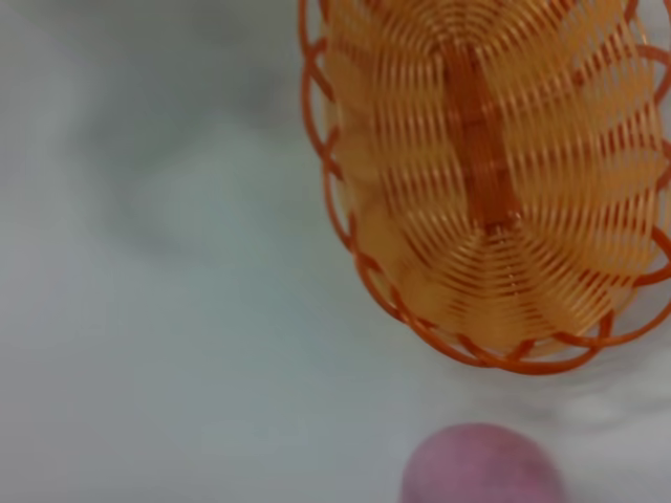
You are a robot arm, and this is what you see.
> Tell me how far into the scene the peach at (483, 465) sits, measured from the camera.
[A] 33.7 centimetres [B] 7.9 centimetres [C] 20.8 centimetres [D] 12.8 centimetres
C
> Compute the norm of the vector from the basket at (492, 178) to the peach at (483, 465).
[A] 9.9 centimetres [B] 19.4 centimetres [C] 5.1 centimetres [D] 2.6 centimetres
A
> How far off is the basket at (492, 178) from whoever took this picture?
[A] 13.3 centimetres [B] 23.1 centimetres [C] 7.7 centimetres
B
> How far does the spot at pixel (59, 198) lie from the point of view of this shot?
[A] 15.4 centimetres [B] 24.8 centimetres
B
> What's the camera depth reading for the spot at pixel (235, 424)?
[A] 49.8 centimetres [B] 22.8 centimetres
B
